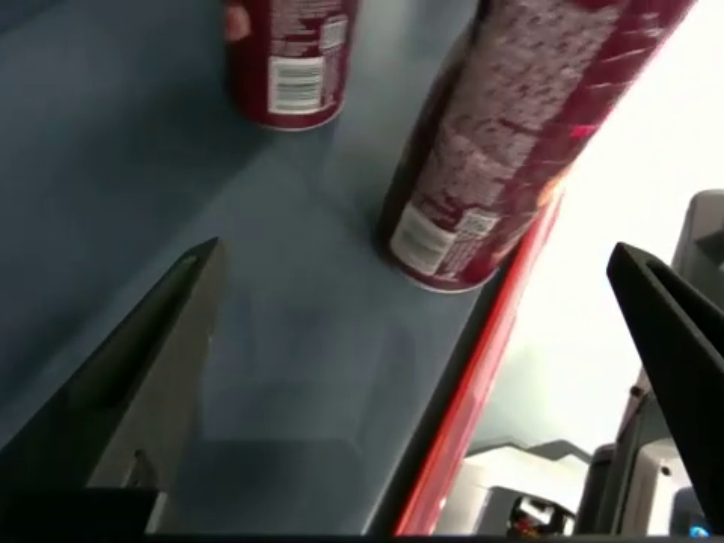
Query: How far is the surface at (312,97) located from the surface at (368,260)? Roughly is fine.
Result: It comes to 9 cm.
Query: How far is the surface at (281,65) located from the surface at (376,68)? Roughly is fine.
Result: It comes to 9 cm.
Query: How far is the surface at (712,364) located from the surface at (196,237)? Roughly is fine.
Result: It comes to 20 cm.
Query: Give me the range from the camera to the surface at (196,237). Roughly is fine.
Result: Somewhere near 23 cm.
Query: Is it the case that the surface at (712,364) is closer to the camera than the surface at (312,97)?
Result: yes
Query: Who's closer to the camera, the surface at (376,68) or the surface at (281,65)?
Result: Should be the surface at (281,65).
